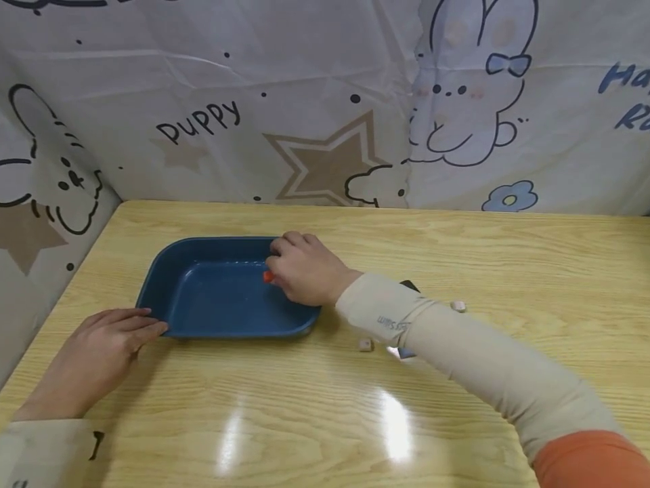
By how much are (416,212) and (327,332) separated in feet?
0.964

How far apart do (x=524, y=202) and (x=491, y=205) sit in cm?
5.8

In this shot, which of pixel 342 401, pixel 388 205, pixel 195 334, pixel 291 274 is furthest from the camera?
pixel 388 205

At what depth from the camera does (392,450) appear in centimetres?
39.4

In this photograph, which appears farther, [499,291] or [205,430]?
[499,291]

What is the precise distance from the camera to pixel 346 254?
0.564 m

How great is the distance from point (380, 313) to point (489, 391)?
115mm

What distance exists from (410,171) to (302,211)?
21.0 cm

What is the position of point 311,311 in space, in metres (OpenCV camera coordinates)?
(-0.019, 0.107, 0.486)

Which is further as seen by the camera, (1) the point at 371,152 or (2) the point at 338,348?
(1) the point at 371,152

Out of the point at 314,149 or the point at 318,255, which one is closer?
the point at 318,255

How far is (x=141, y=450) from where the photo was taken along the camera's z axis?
417mm

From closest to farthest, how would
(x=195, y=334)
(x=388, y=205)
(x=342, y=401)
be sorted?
(x=342, y=401), (x=195, y=334), (x=388, y=205)

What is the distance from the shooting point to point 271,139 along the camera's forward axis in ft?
1.688

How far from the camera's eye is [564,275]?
51.4 cm

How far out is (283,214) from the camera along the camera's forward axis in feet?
2.048

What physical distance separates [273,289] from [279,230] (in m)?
0.138

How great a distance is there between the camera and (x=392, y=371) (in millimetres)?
446

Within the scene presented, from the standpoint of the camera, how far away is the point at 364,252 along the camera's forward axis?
563mm

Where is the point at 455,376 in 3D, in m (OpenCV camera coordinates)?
(0.114, 0.129, 0.289)

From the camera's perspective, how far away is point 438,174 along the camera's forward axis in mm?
554

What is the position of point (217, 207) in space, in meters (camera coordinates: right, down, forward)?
(-0.203, -0.077, 0.651)

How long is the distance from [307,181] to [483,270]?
333mm
